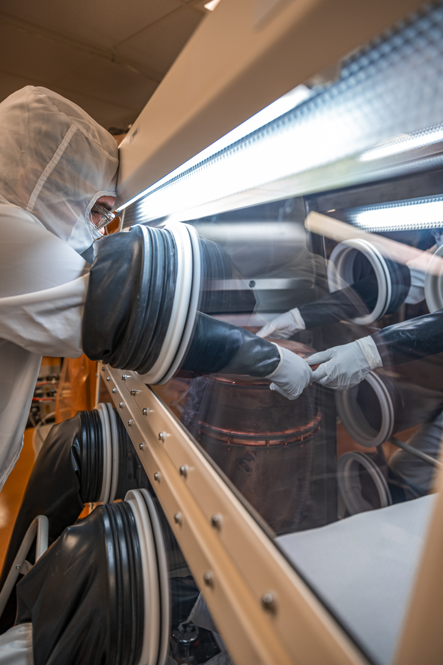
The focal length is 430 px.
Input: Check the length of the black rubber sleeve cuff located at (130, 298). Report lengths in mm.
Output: 258 millimeters
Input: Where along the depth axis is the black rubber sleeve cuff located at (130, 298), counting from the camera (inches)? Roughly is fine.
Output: 30 inches
